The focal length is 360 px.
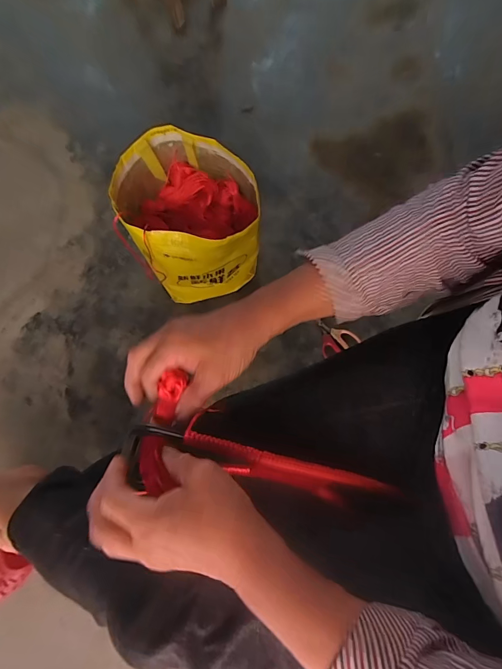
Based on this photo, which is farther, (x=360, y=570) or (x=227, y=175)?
(x=227, y=175)

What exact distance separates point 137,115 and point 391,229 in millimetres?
878

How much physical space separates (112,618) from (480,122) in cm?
115.7

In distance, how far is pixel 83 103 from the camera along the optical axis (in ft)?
3.539

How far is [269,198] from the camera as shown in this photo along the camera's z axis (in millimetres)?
853

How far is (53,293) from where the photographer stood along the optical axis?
81.1 cm

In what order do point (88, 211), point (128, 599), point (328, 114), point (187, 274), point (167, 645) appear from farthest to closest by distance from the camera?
point (328, 114) > point (88, 211) > point (187, 274) > point (128, 599) > point (167, 645)

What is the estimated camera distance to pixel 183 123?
879 millimetres

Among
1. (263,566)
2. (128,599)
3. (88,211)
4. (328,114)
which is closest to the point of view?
(263,566)

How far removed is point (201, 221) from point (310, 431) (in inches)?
17.83

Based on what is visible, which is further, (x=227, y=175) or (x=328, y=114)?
(x=328, y=114)

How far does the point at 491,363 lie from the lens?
10.38 inches

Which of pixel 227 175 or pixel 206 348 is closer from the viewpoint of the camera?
pixel 206 348

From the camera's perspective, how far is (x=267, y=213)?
0.840 metres

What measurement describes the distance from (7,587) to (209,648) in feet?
1.779

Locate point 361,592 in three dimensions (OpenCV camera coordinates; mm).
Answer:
(96, 225, 310)

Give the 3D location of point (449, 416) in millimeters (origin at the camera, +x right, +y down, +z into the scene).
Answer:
(165, 68, 296)

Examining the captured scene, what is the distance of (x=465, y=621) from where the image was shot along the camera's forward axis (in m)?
0.278

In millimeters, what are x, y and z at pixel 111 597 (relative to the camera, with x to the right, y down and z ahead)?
(-132, 250, 338)

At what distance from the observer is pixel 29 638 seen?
656mm

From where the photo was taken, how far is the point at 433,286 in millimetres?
355

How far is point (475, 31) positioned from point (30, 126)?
1178 millimetres

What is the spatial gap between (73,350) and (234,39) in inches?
37.87
